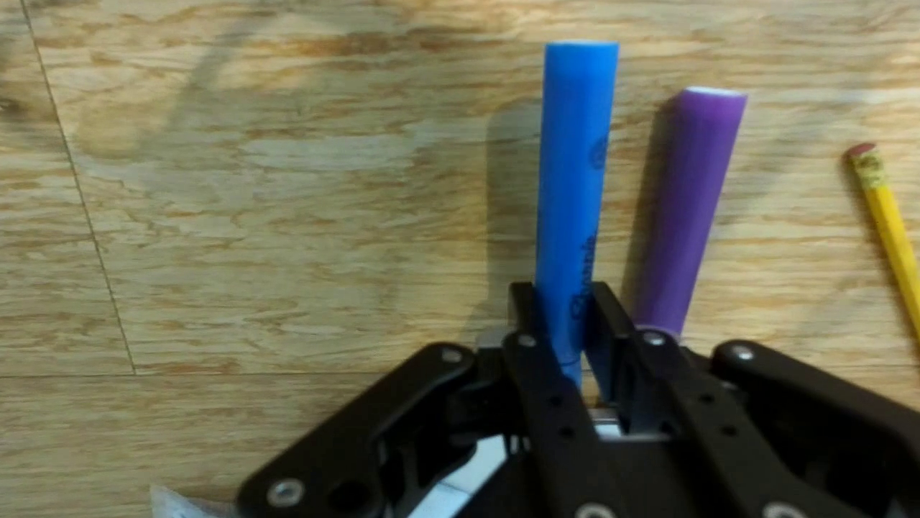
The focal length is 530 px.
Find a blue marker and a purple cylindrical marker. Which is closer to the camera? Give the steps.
Blue marker: at (579, 67), depth ~ 12.1 cm
Purple cylindrical marker: at (710, 106), depth ~ 15.0 cm
Depths: 12.1 < 15.0
Answer: blue marker
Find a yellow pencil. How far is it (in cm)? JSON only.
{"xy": [864, 155], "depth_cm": 16.7}
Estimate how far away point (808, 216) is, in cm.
18.0
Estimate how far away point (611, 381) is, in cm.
13.8
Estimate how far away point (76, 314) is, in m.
0.19
